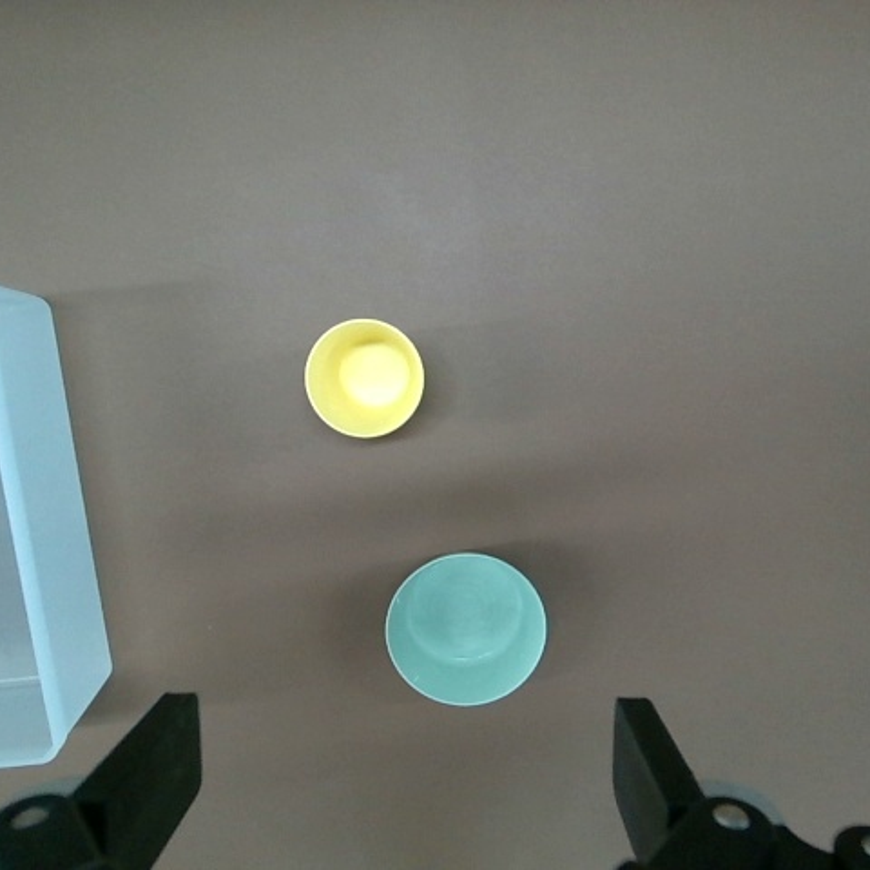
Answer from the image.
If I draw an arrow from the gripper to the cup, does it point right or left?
Left.
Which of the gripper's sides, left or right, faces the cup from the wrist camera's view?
Left.
